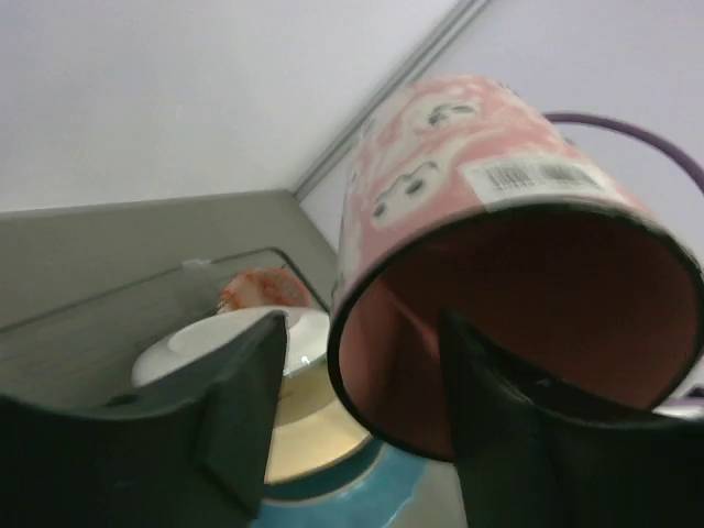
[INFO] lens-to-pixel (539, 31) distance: 27.9 in
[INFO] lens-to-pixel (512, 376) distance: 3.4 in
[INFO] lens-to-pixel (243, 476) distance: 3.9 in
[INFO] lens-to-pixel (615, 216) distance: 3.4 in
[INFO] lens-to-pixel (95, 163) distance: 19.6 in
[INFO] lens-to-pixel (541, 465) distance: 2.4 in
